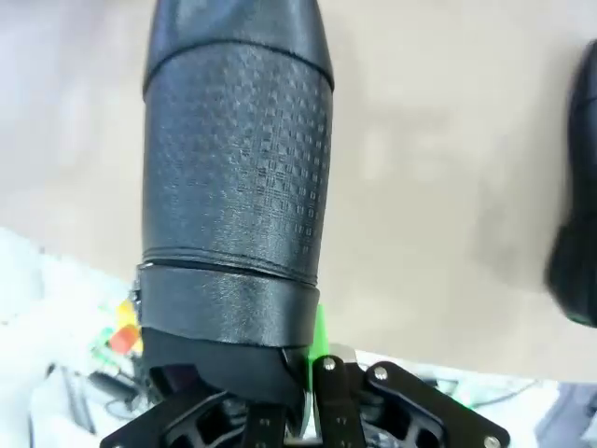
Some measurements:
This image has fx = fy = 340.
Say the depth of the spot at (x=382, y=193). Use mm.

Around 290 mm.

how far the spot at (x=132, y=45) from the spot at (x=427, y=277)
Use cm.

37.5 cm

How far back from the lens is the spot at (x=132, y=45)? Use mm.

The depth is 282 mm.

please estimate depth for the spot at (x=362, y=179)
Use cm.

That's 28.9 cm.

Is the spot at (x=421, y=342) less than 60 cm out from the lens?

yes

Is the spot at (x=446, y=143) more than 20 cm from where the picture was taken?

yes

